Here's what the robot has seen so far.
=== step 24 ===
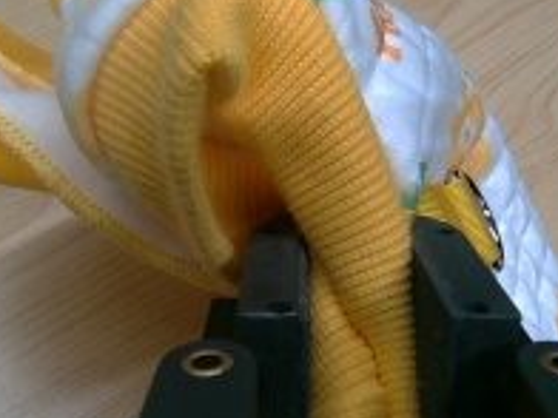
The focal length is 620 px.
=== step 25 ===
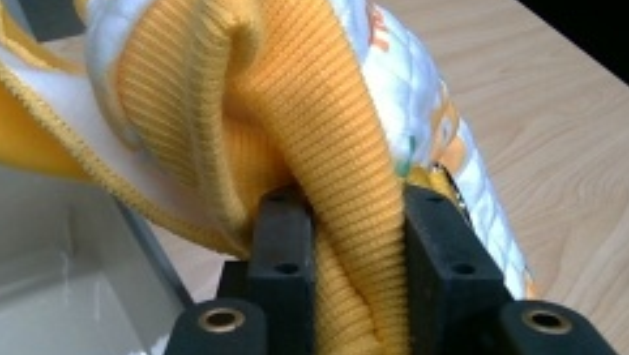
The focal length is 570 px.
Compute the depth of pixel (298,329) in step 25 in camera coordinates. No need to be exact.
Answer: 76 mm
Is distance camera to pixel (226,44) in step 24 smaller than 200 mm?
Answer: yes
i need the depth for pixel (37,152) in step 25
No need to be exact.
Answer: 132 mm
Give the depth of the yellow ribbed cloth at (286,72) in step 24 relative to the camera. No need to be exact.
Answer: 86 mm
